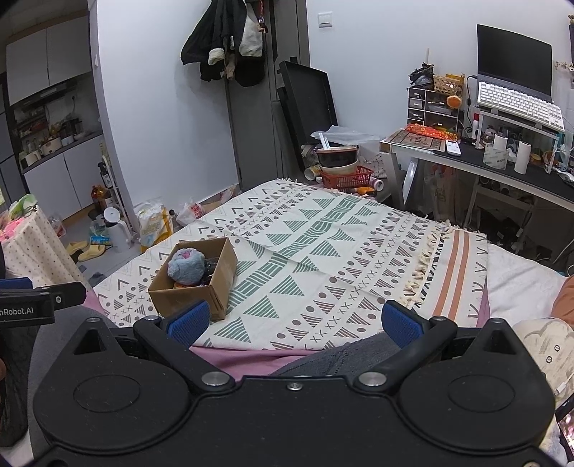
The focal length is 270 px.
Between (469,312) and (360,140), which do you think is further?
(360,140)

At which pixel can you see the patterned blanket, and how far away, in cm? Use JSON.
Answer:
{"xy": [323, 252], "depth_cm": 69.5}

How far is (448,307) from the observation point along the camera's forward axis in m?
0.483

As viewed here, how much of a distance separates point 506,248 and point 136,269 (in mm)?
1381

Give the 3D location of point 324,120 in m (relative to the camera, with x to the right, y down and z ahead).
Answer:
(0.145, -0.573, 1.237)

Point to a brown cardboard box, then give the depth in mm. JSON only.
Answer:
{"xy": [181, 296], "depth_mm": 492}

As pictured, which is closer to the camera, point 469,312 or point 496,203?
point 469,312

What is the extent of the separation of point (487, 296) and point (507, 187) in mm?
601

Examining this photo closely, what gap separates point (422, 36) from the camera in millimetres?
818

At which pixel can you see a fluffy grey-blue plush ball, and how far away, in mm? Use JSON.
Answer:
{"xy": [186, 266], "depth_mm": 582}

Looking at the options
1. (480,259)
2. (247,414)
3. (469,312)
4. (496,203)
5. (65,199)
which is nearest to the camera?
(247,414)

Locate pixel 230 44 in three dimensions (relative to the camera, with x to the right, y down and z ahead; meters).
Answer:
(-0.364, -1.097, 1.208)

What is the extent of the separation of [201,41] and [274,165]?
1002 millimetres

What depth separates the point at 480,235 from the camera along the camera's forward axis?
68.2cm

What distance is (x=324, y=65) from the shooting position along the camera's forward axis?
1.212 m

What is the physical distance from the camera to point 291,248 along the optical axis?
0.730m

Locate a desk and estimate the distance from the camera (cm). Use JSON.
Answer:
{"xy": [502, 169], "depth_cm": 59.9}

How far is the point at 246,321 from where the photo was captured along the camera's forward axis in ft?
1.723

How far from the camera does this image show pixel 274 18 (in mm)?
1201

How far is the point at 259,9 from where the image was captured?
1.117 metres

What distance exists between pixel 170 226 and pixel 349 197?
1.165 m
